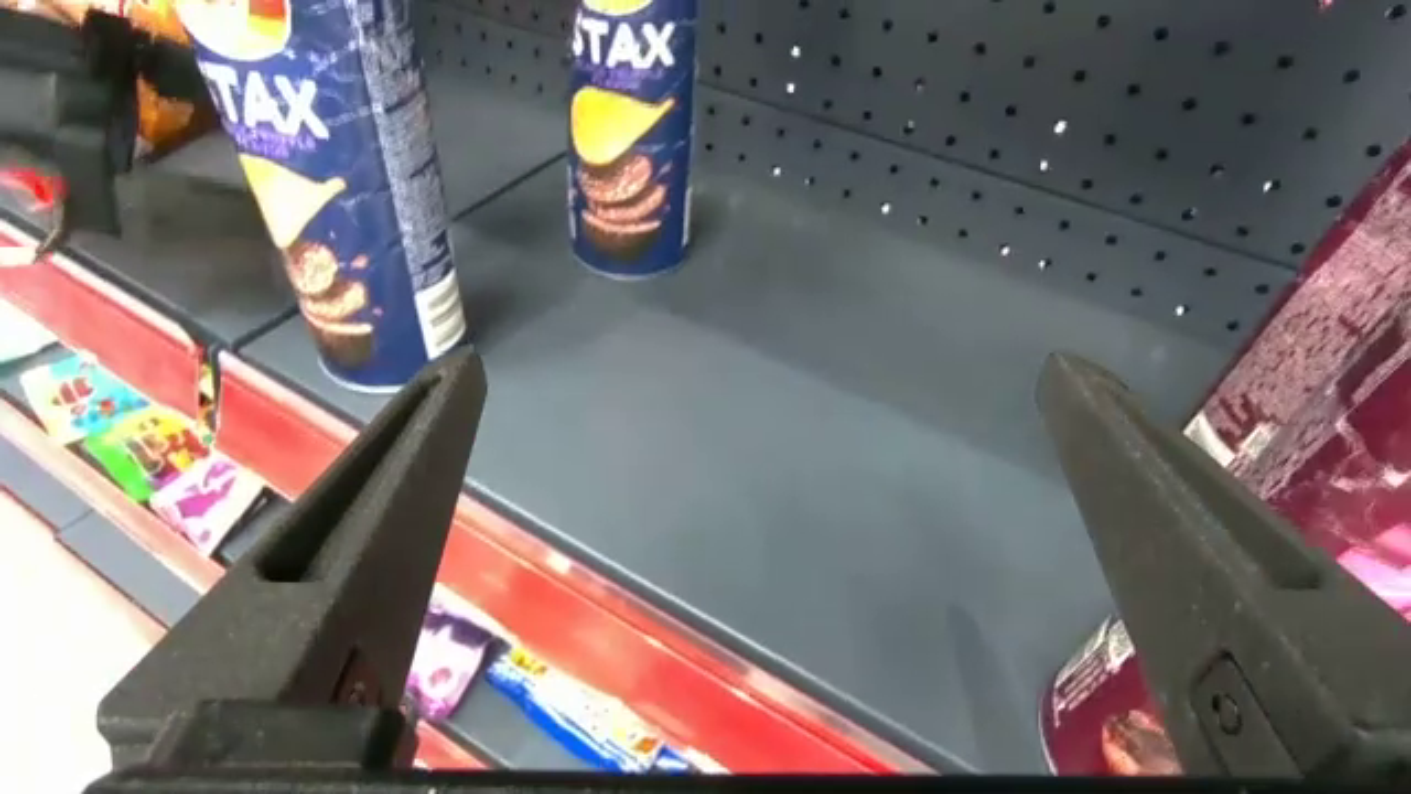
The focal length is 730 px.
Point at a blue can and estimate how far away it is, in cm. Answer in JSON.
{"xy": [633, 34], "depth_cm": 29.8}
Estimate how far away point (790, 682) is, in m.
0.237
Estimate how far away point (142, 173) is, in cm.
43.5
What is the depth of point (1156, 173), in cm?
36.1
